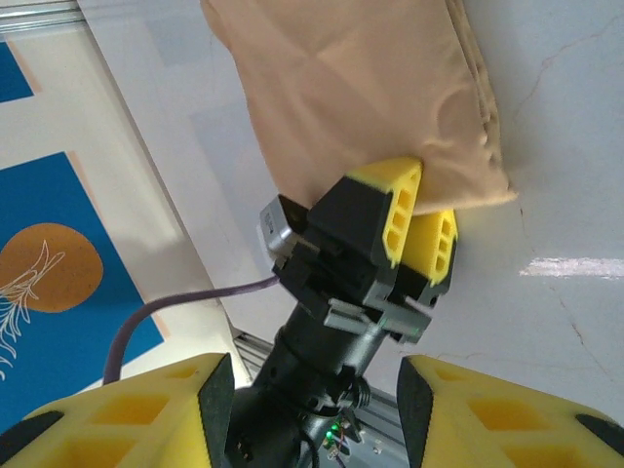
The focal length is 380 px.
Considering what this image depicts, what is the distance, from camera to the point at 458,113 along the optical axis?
7.81 inches

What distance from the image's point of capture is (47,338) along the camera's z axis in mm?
677

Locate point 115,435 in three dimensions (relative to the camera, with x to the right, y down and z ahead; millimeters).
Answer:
(-30, 31, 59)

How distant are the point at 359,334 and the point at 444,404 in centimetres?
14.7

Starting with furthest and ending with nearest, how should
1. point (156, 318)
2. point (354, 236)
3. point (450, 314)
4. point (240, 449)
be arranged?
point (156, 318)
point (450, 314)
point (354, 236)
point (240, 449)

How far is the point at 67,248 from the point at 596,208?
78.6 centimetres

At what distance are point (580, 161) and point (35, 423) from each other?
0.212m

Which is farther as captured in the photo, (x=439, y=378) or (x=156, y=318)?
(x=156, y=318)

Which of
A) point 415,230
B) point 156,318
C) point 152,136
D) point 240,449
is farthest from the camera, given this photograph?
point 156,318

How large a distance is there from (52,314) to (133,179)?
0.290 meters

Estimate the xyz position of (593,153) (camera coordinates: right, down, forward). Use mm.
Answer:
(126, -36, 169)

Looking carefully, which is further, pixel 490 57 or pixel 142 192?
pixel 142 192

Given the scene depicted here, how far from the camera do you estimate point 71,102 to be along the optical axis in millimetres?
724

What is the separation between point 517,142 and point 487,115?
0.021m

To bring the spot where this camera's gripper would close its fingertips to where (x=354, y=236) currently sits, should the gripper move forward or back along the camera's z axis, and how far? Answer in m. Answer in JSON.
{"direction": "forward", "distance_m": 0.102}

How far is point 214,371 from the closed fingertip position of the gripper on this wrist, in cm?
2.6

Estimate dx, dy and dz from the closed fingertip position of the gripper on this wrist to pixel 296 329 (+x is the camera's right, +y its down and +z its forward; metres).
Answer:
(-0.009, 0.022, 0.130)

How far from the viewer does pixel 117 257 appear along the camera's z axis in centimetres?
74.6

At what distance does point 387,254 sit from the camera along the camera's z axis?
19.3 centimetres

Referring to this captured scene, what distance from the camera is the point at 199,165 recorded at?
56.0 centimetres

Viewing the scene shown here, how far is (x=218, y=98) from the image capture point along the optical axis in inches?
16.58

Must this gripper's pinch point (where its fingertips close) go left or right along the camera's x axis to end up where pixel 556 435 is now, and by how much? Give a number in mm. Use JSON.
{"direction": "right", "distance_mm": 36}

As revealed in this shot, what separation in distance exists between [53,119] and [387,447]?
30.87 inches

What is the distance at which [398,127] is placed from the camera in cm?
22.6

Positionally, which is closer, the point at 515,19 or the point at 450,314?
the point at 515,19

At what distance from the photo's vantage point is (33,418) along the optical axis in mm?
62

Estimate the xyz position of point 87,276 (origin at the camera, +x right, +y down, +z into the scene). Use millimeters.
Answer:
(-420, 80, 717)
